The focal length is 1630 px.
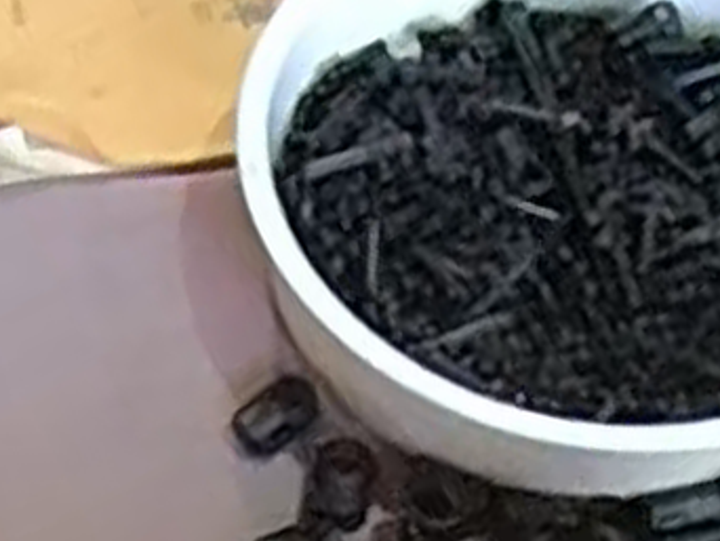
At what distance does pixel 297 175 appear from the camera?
1.304ft

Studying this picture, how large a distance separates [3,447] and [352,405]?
82 millimetres

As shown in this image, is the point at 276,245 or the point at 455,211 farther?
the point at 455,211

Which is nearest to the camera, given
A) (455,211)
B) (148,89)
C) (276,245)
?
(276,245)

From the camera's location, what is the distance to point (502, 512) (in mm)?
363

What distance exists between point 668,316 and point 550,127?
61mm

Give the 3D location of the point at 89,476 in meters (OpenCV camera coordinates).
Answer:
(-0.063, 0.048, 0.373)

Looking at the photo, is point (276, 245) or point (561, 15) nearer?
point (276, 245)

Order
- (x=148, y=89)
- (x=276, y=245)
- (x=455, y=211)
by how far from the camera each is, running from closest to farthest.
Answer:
(x=276, y=245), (x=455, y=211), (x=148, y=89)

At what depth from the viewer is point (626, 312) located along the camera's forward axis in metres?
0.387

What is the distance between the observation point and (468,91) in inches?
16.63

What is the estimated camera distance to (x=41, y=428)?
14.88 inches

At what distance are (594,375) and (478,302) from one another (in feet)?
0.107

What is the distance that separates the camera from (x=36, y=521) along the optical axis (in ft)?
1.198

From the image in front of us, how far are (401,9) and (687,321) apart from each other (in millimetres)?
116

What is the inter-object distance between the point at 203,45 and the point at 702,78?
133 mm

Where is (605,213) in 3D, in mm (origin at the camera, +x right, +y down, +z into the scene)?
(59, -14, 402)

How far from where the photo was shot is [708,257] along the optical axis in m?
0.394

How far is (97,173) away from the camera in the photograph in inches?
16.71

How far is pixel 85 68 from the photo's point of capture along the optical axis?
0.444m

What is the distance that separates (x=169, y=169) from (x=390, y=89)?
61 mm

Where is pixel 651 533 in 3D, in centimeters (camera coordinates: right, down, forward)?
(6.4, 5.8, 36.3)

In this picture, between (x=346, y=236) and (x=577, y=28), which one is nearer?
(x=346, y=236)
